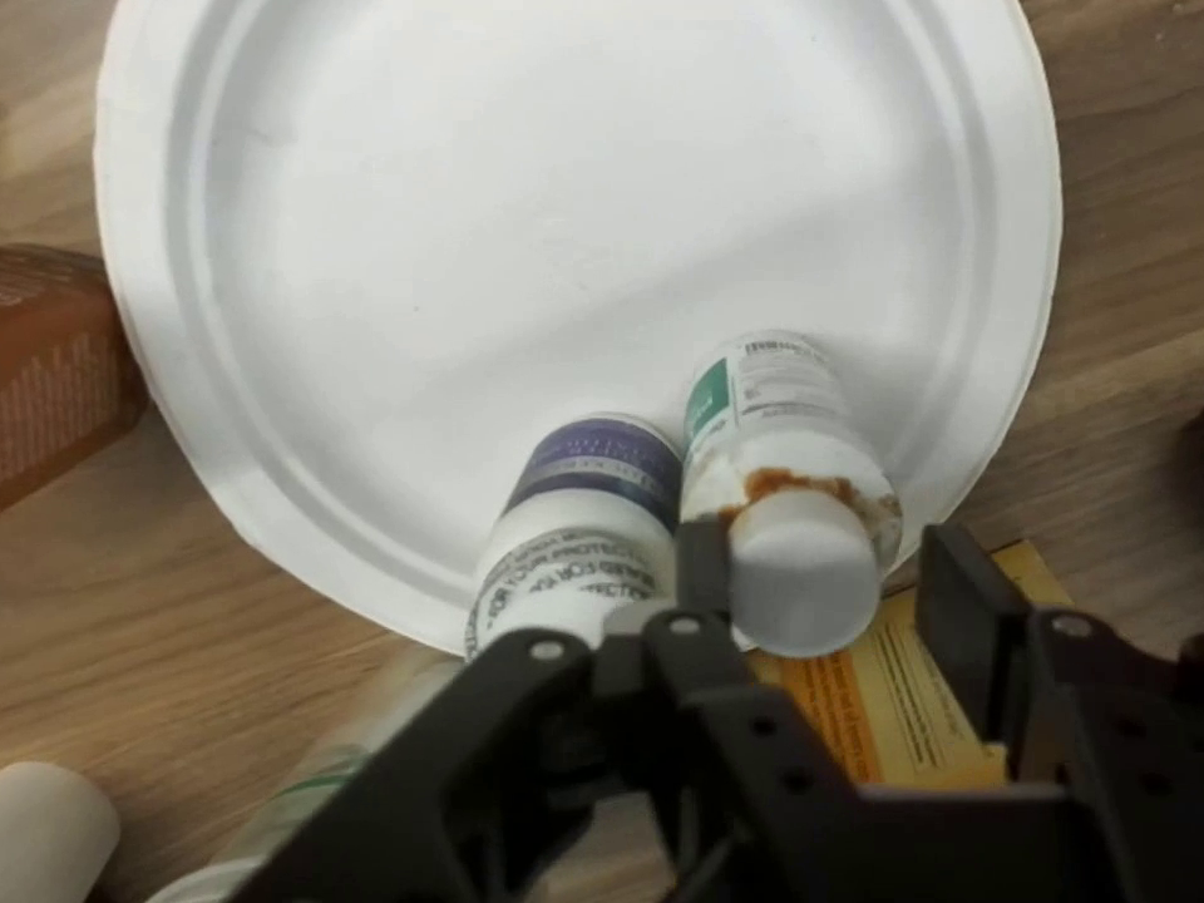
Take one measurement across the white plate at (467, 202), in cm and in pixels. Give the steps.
True span ~ 21.6 cm
Opposite edges: (127, 325), (1044, 325)
Span in pixels = 1044 - 127 = 917 px
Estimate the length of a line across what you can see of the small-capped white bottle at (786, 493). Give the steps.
True span ~ 3.0 cm
Opposite edges: (728, 523), (872, 450)
Span in pixels = sqrt((872 - 728)**2 + (523 - 450)**2) = 161 px
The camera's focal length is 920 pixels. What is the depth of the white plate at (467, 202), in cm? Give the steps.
Depth = focal length * true span / span in pixels = 920 * 21.6 / 917 = 21.7 cm
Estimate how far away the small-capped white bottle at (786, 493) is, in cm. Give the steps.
Depth = focal length * true span / span in pixels = 920 * 3.0 / 161 = 17.1 cm
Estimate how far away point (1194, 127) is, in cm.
21.3
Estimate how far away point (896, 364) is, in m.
0.233
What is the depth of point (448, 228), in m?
0.227
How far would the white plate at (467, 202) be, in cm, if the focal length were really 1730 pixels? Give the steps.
Depth = focal length * true span / span in pixels = 1730 * 21.6 / 917 = 40.8 cm
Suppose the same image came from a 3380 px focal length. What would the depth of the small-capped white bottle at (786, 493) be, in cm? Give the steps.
Depth = focal length * true span / span in pixels = 3380 * 3.0 / 161 = 63.0 cm
